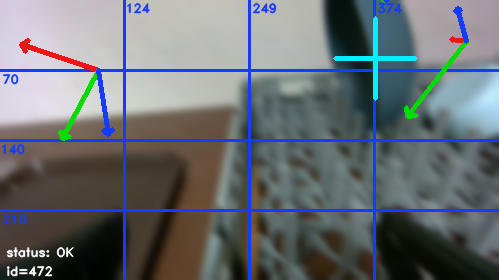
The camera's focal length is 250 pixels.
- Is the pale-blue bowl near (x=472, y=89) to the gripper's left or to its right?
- Horizontally, the pale-blue bowl near (x=472, y=89) is offset from the gripper to the right.
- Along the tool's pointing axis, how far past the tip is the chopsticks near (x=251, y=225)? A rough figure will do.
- In the gripper's forward direction, the gap from the tips to the chopsticks near (x=251, y=225) measures 137 mm.
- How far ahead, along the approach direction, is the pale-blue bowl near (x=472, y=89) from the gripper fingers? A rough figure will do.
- In the pointing direction, the distance still to close between the jaws and the pale-blue bowl near (x=472, y=89) is 260 mm.
